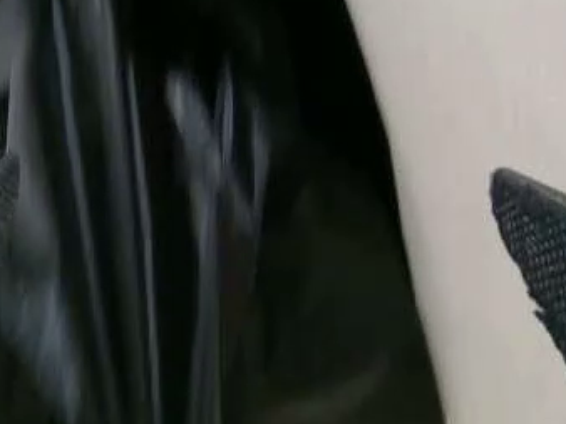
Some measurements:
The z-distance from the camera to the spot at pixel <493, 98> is 13.4 in.
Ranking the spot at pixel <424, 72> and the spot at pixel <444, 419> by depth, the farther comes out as the spot at pixel <444, 419>.
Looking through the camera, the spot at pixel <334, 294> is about 14.0 in away.
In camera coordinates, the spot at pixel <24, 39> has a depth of 10.4 in.
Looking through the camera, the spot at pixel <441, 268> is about 14.7 in away.
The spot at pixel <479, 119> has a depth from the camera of 13.5 in.
